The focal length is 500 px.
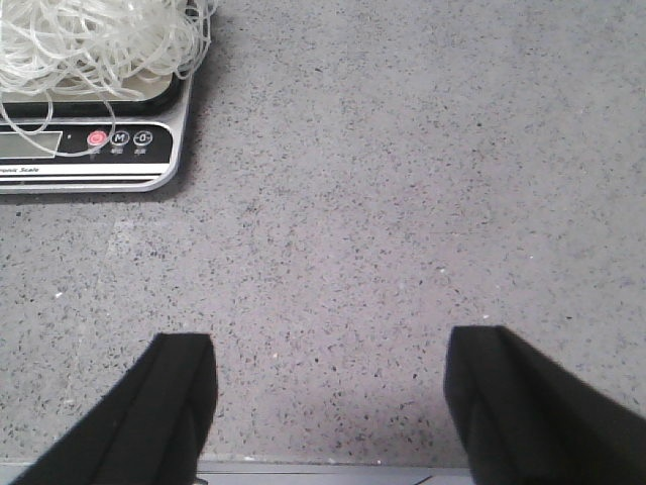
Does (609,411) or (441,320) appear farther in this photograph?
(441,320)

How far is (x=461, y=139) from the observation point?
34.6 centimetres

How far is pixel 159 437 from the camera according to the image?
0.245ft

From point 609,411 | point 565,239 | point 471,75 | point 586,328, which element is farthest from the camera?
point 471,75

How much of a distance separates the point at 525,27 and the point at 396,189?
200 millimetres

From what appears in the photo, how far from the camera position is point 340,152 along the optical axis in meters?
0.341

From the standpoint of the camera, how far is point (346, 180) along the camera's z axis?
328 millimetres

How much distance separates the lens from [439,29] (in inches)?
16.04

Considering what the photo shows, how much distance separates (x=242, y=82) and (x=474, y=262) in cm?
21.5

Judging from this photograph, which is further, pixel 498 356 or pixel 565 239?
pixel 565 239

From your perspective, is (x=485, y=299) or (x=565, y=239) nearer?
(x=485, y=299)

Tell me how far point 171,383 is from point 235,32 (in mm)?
373

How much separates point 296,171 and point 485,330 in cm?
24.3

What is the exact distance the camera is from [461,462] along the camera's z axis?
23.9 centimetres

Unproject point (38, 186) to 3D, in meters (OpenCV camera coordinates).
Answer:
(-0.171, -0.027, 0.305)

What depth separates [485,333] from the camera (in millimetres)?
102

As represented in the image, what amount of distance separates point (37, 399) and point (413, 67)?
32.9 cm

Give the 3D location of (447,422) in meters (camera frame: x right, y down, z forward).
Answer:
(0.064, 0.095, 0.249)

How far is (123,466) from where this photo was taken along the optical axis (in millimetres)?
69

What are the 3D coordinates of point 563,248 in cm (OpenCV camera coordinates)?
(14.6, 1.0, 30.0)

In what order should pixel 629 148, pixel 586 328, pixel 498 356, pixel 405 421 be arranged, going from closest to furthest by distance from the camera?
pixel 498 356
pixel 405 421
pixel 586 328
pixel 629 148

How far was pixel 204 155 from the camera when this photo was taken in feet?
1.115

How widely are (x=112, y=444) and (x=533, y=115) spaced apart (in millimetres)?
356
